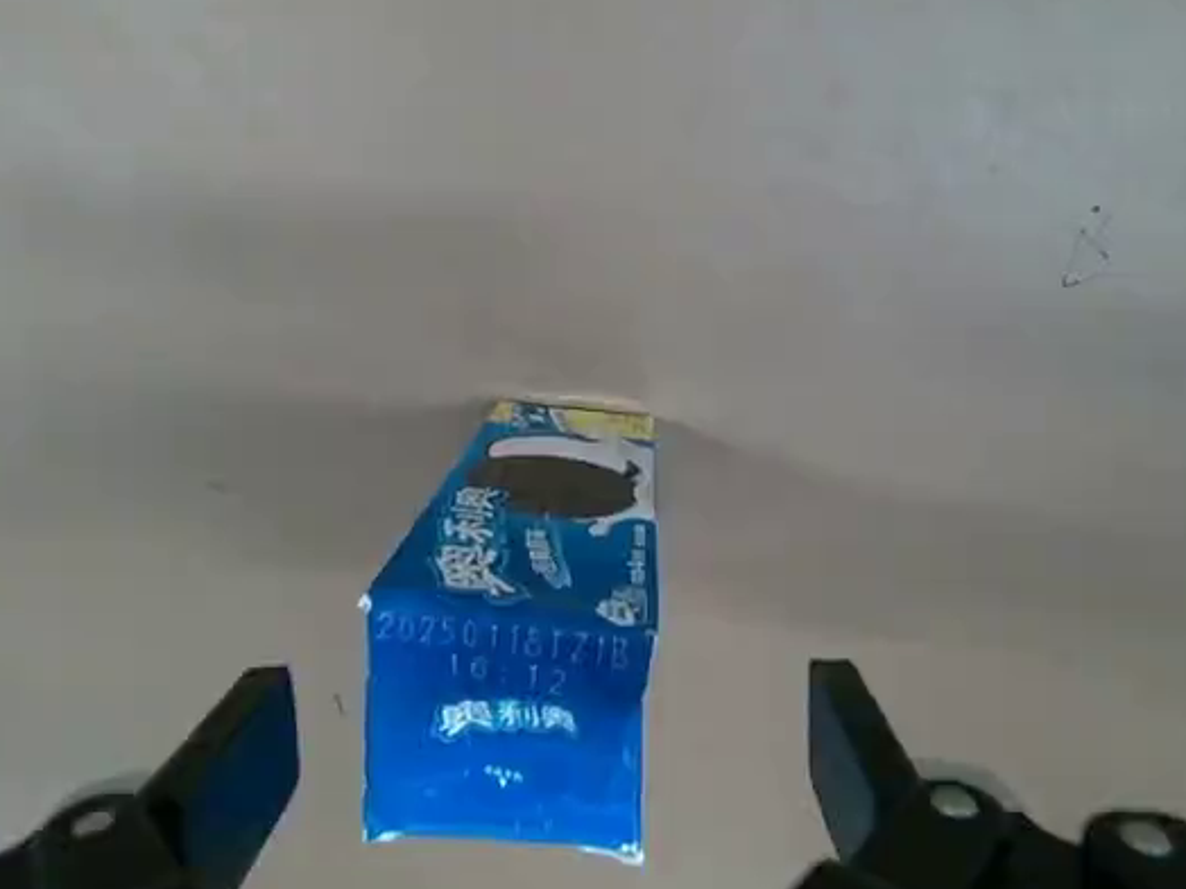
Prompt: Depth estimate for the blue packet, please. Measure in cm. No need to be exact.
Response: Around 18 cm

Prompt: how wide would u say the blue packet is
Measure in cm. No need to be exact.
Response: Around 6 cm

